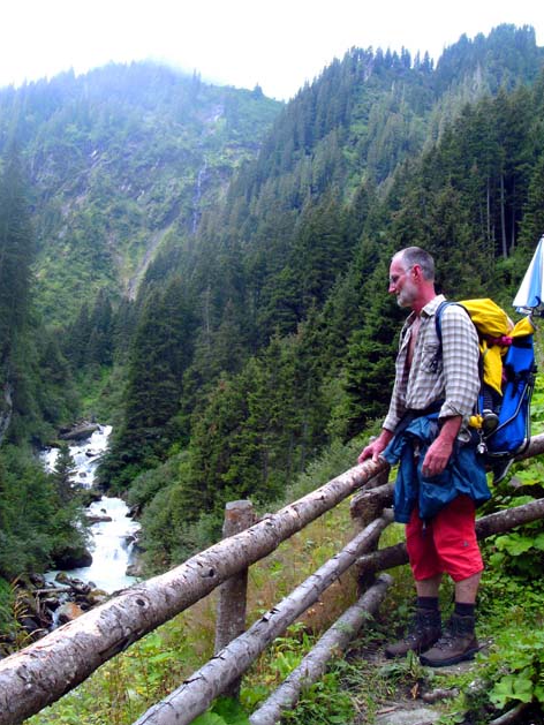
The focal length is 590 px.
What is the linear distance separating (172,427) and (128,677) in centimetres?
5432

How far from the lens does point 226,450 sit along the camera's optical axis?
35.4m

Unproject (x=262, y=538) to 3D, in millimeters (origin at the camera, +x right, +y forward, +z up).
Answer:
(-55, 3274, -978)

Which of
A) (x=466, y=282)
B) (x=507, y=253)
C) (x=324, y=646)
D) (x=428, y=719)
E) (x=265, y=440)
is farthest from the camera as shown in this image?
(x=507, y=253)

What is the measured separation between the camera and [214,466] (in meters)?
35.1

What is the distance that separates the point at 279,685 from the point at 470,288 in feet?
86.8

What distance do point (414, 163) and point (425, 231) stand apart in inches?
2055

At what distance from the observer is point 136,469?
55.1 metres

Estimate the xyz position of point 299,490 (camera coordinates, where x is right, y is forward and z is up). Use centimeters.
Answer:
(87, 1906, -413)

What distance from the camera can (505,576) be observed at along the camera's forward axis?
4846 mm

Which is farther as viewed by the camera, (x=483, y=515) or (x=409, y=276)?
(x=483, y=515)

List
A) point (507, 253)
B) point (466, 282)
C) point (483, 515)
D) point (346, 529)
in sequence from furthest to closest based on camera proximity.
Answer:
point (507, 253) > point (466, 282) > point (346, 529) > point (483, 515)

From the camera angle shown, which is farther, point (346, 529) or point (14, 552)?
point (14, 552)

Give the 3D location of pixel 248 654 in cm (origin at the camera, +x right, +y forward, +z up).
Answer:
(-12, 308, -152)

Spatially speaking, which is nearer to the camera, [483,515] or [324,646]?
[324,646]

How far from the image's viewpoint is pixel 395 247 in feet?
111

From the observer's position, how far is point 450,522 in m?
3.87

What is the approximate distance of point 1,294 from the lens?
2346 inches

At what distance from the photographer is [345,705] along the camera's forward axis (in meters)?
3.51

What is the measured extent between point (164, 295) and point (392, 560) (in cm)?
6649

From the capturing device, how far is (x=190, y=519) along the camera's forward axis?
33800 mm

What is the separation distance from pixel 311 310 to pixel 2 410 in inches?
1198

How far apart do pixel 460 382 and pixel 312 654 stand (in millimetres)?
1980
